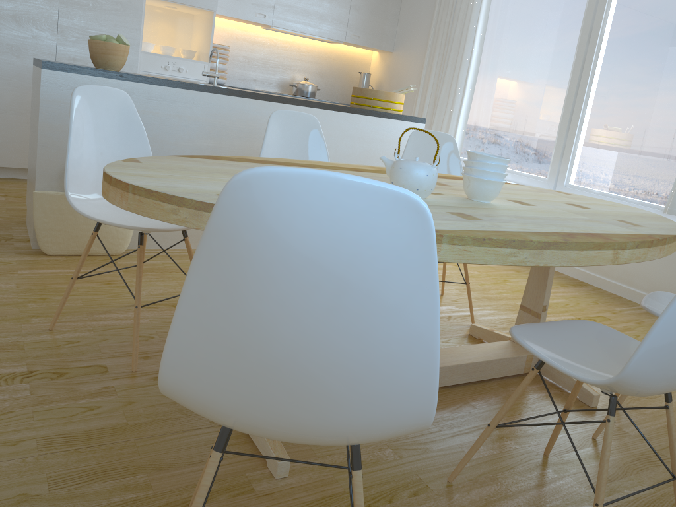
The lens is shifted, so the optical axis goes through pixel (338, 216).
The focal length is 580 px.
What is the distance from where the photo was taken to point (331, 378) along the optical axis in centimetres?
83

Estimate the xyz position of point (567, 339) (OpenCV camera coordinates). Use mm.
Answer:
(614, 329, 1565)

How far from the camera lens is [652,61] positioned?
386 cm

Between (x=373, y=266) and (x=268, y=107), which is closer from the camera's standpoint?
(x=373, y=266)

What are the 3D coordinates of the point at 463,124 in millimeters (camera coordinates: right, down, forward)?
(1107, -812, 5144)

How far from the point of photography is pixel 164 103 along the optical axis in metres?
3.16

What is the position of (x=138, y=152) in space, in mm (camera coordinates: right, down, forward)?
(-790, -253, 2319)

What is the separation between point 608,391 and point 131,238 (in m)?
2.51

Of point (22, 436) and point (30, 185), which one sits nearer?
point (22, 436)

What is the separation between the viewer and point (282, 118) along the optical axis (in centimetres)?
277

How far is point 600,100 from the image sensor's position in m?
4.18

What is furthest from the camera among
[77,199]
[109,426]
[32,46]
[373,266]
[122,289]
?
[32,46]

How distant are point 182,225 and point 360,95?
9.48 ft

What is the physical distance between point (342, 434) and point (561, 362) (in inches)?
28.4

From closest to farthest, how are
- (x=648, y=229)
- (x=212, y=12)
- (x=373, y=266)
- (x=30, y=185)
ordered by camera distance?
(x=373, y=266) < (x=648, y=229) < (x=30, y=185) < (x=212, y=12)

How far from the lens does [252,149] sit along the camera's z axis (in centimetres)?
348

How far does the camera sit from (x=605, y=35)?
415 cm

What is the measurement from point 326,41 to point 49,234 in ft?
12.7

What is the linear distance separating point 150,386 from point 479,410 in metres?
1.12

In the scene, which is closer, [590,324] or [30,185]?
[590,324]

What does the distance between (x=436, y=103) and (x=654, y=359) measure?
172 inches

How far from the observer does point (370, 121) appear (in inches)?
151

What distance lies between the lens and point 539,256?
1.45 metres
